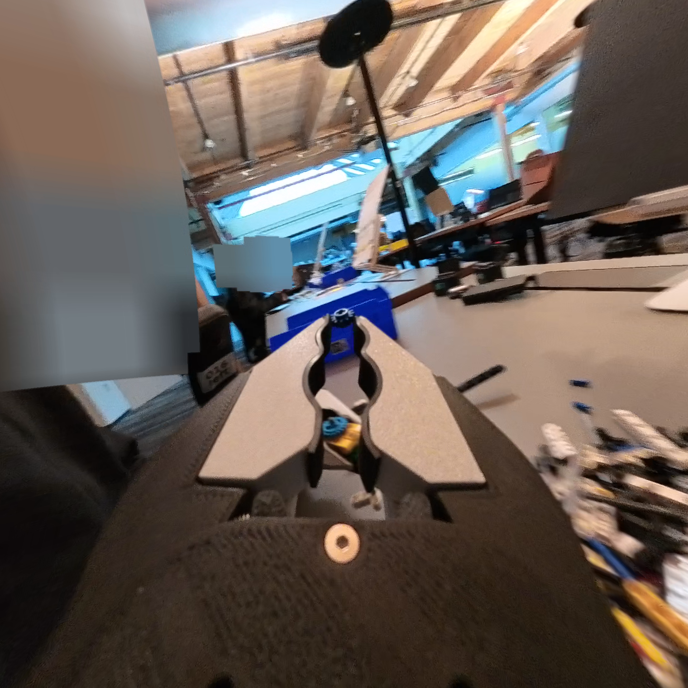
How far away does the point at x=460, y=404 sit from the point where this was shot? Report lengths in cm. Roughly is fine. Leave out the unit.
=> 8
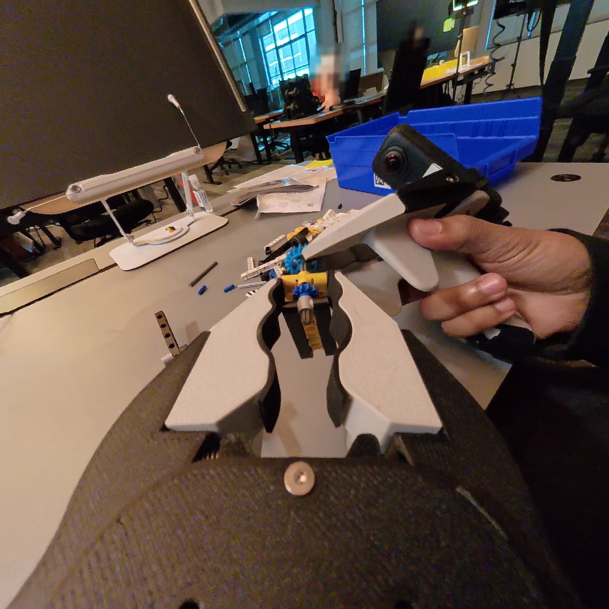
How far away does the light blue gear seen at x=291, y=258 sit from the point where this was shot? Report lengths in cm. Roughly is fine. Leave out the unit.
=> 15
